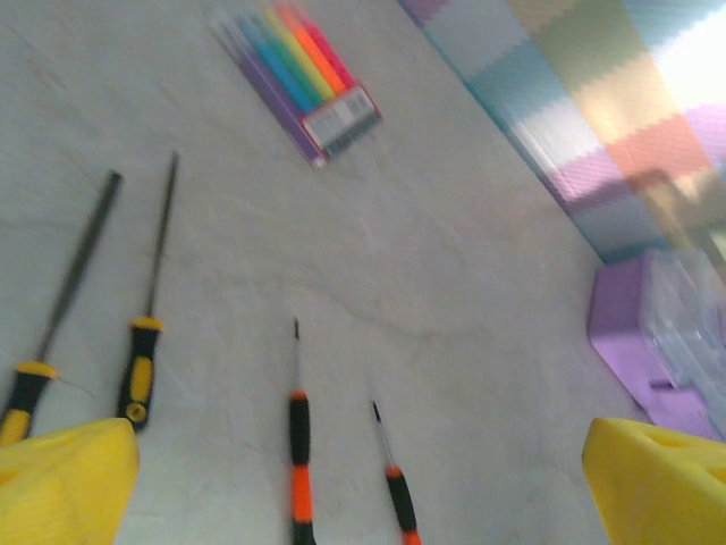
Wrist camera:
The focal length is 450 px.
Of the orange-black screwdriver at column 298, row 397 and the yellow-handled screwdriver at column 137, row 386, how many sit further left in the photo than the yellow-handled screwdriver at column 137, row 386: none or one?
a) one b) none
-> b)
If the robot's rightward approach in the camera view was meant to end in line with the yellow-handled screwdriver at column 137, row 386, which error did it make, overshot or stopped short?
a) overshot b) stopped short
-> a)
